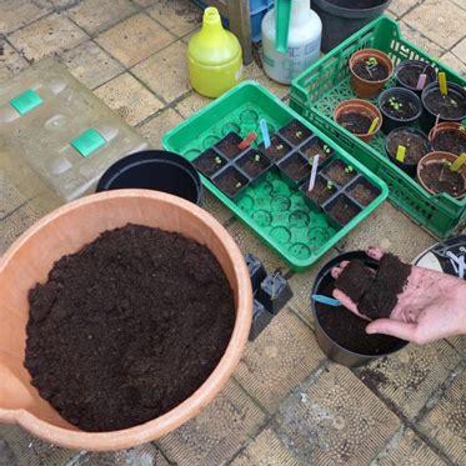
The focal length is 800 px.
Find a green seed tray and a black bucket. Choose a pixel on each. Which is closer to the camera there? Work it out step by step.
Green seed tray: at (272, 191), depth ≈ 149.6 cm
Black bucket: at (325, 337), depth ≈ 126.0 cm
Compare the depths: 126.0 < 149.6
Closer to the camera: black bucket
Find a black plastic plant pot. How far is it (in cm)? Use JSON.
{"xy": [346, 324], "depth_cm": 127.9}
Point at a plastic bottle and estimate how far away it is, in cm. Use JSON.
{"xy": [291, 20], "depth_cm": 153.9}
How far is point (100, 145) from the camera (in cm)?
146.8
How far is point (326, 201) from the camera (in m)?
1.417
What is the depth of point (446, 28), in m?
1.784
